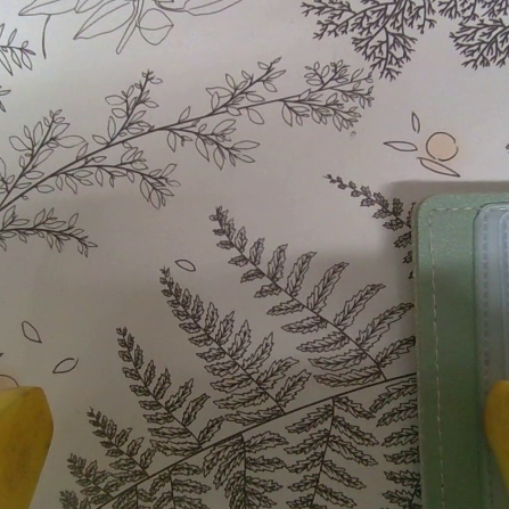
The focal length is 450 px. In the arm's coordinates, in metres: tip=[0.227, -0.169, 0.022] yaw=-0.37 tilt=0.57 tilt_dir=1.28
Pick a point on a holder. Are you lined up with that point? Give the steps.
Holder: at (446, 310)
Where the gripper would land: (270, 392)
Offset right in the picture: about 0.040 m
Offset up in the picture: about 0.019 m
Picture right, in the arm's axes = (cos(yaw), sin(yaw)) = (cos(-0.37), sin(-0.37)) = (0.932, -0.362)
Picture up, in the arm's axes = (-sin(yaw), cos(yaw)) = (0.362, 0.932)
Move = offset right * picture right + offset up * picture up = 0.040 * (0.932, -0.362) + 0.019 * (0.362, 0.932) = (0.044, 0.003) m
New position = tip + move = (0.227, -0.169) + (0.044, 0.003) = (0.271, -0.166) m
Length of the move = sqrt(0.044^2 + 0.003^2) = 0.044 m
Lined up (within 0.02 m)? 0.044 >= 0.02, so no
